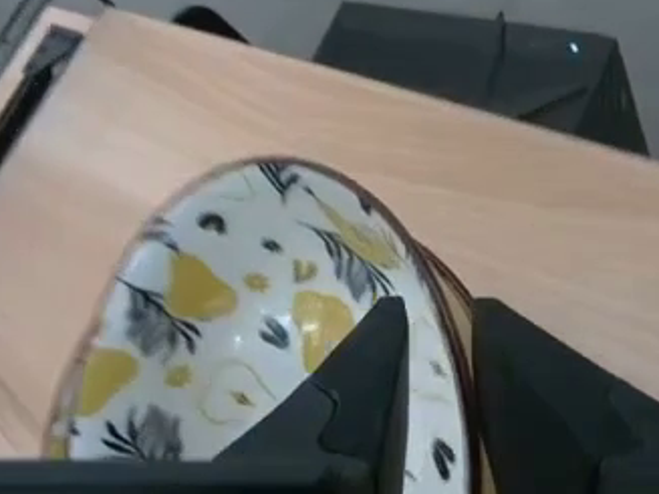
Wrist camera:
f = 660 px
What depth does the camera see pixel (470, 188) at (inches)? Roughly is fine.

~9 inches.

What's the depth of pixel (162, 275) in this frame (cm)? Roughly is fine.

~18 centimeters.

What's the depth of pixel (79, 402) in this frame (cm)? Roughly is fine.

~17 centimeters.

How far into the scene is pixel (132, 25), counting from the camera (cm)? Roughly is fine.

~38 centimeters.

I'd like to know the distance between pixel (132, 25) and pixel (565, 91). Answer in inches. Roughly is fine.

~23 inches.

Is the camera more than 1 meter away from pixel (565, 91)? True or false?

False.

